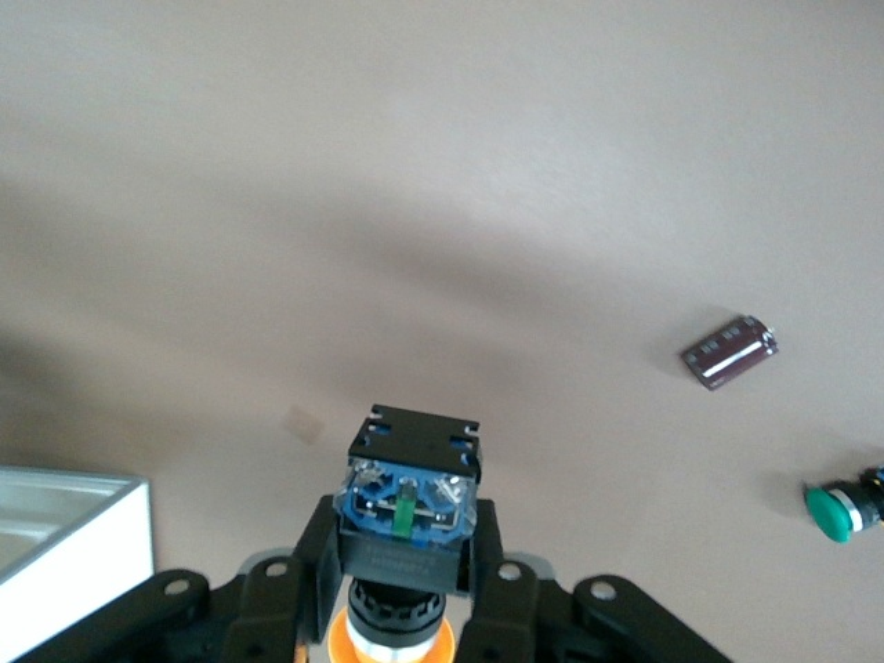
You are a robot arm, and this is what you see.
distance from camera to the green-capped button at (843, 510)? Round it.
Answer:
Around 37 centimetres.
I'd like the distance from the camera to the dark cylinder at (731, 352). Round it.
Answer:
Around 35 centimetres.
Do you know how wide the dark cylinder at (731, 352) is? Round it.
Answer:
Around 3 centimetres.
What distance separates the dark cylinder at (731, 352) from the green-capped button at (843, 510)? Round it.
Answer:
Around 14 centimetres.
